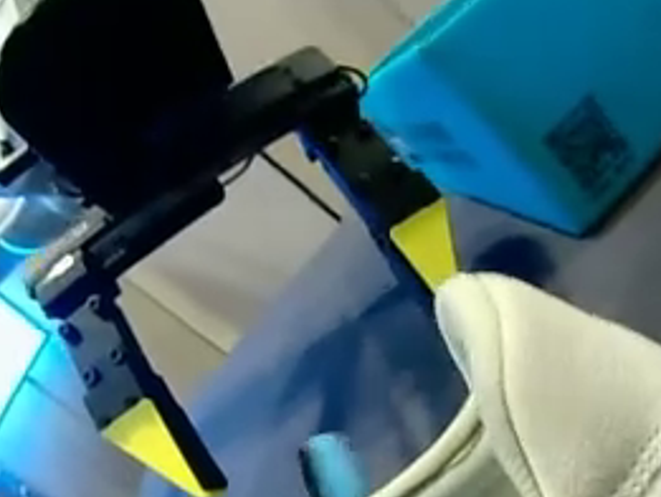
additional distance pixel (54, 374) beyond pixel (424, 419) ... 161 centimeters.
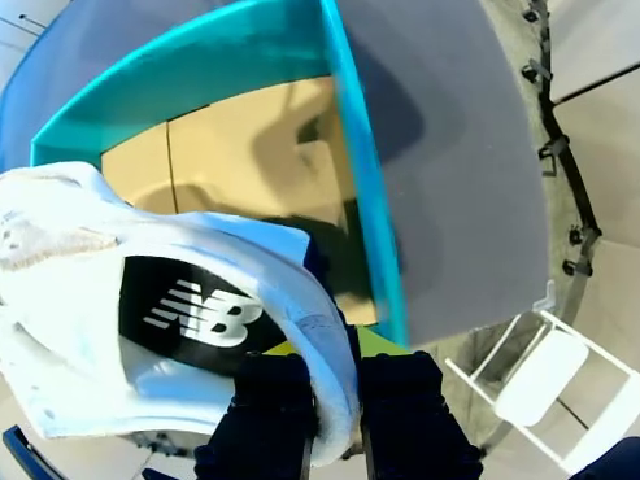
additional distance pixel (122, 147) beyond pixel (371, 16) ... 5 centimeters.
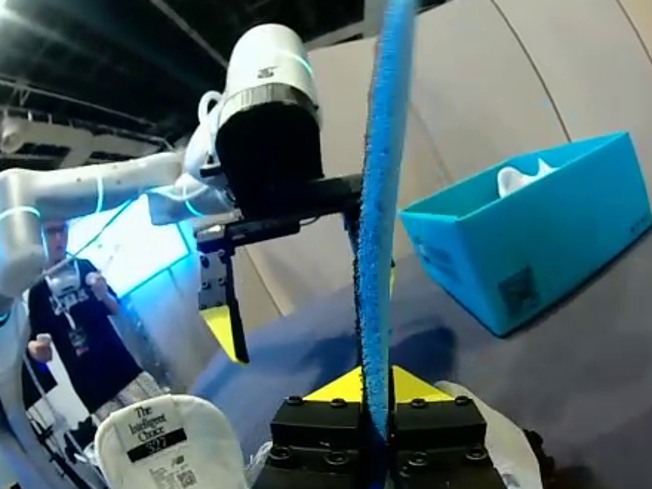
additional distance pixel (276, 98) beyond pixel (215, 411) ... 4 centimeters.
